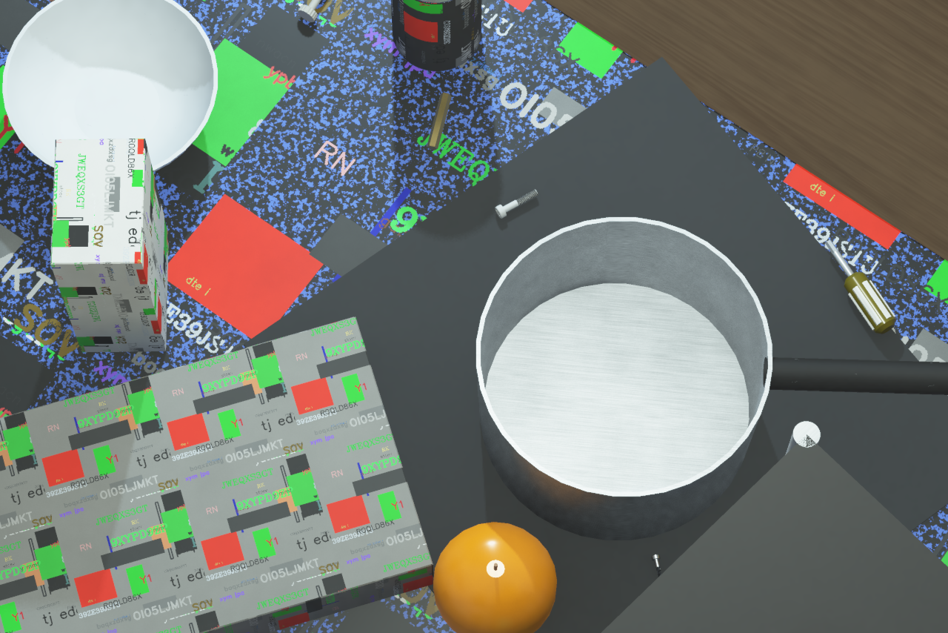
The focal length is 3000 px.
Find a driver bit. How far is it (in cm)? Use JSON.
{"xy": [439, 121], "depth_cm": 219.9}
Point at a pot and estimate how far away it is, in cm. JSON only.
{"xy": [638, 376], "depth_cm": 213.2}
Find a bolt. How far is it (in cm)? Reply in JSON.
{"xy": [514, 204], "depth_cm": 217.5}
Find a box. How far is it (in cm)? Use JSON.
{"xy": [110, 244], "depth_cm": 198.6}
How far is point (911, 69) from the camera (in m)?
3.009
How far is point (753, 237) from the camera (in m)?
2.174
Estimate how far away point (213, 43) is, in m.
2.229
